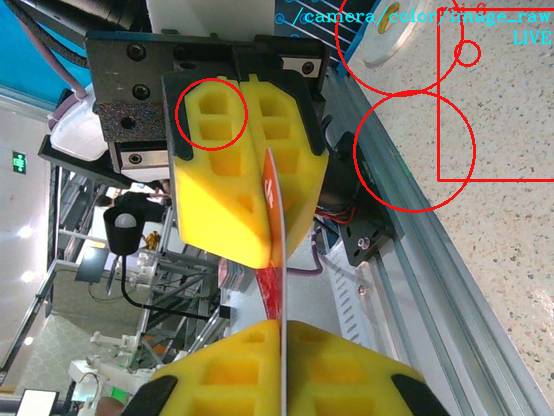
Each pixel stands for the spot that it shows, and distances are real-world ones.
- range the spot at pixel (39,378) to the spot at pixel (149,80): 395.7 cm
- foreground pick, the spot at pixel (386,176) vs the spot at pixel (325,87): the spot at pixel (386,176)
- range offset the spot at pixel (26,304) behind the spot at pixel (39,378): 76.5 cm
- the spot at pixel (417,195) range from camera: 33.7 cm
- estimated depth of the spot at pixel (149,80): 13.0 cm
